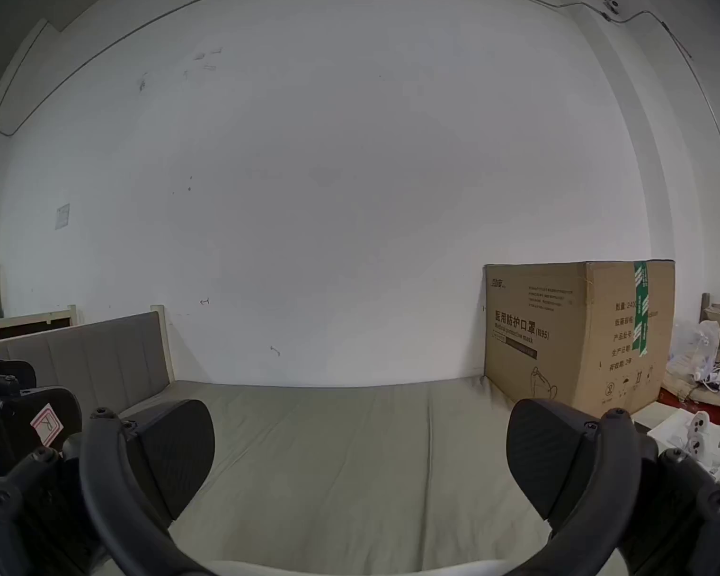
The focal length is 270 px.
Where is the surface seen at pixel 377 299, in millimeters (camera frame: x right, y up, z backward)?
(71, -47, -1114)

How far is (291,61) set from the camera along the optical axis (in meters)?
1.042

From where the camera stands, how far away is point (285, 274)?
110.8cm

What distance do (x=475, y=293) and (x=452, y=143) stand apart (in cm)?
69.0

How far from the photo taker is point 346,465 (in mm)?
591

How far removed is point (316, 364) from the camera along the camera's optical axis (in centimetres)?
112.8

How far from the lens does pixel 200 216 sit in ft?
3.580

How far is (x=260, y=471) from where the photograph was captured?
0.549m

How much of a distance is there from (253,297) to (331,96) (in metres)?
1.006

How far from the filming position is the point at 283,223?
1.095m

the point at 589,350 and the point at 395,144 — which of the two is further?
the point at 395,144

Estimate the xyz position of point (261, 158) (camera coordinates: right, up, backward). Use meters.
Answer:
(-0.451, 0.586, -1.077)

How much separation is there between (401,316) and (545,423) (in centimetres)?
106.6

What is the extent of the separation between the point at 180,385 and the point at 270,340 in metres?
0.527

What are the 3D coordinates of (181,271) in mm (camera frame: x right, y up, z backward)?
(-856, 73, -1105)

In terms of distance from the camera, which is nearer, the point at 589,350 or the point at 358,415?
the point at 589,350

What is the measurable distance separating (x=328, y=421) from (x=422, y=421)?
305 mm

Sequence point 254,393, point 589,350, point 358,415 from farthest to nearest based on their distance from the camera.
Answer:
point 254,393 → point 358,415 → point 589,350

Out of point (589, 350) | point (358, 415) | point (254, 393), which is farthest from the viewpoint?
point (254, 393)

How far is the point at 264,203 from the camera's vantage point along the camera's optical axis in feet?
3.575

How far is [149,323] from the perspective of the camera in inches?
39.09

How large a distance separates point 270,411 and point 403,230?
2.903ft

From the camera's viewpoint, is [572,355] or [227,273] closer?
[572,355]
